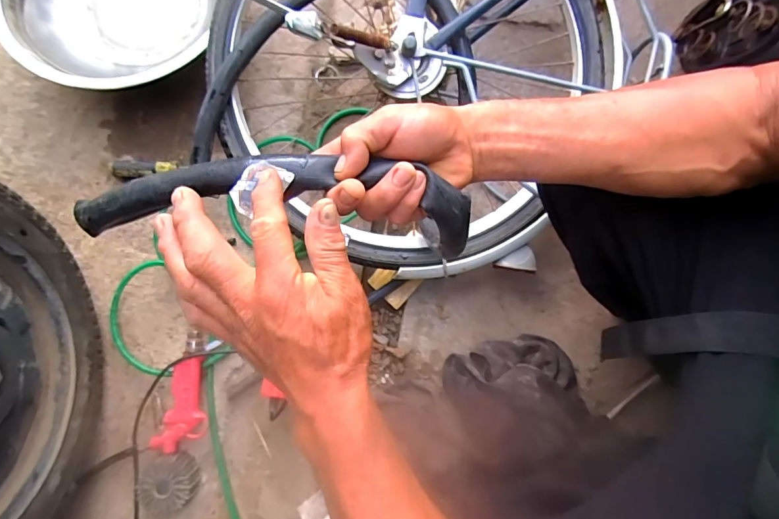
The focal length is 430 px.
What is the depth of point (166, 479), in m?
0.552
